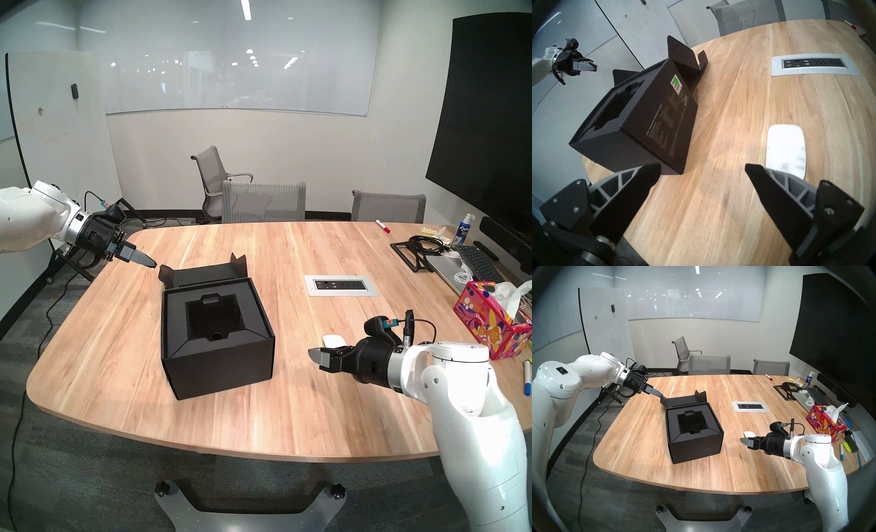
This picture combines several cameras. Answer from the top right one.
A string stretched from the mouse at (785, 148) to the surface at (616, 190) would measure 22 centimeters.
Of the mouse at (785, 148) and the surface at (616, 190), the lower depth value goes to the surface at (616, 190).
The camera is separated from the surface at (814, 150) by 18 centimeters.
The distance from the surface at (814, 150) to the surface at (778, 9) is 92 centimeters.
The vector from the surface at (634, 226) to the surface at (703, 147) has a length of 21 centimeters.
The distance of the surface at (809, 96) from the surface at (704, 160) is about 26 centimeters.
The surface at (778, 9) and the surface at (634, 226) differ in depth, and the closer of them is the surface at (634, 226).
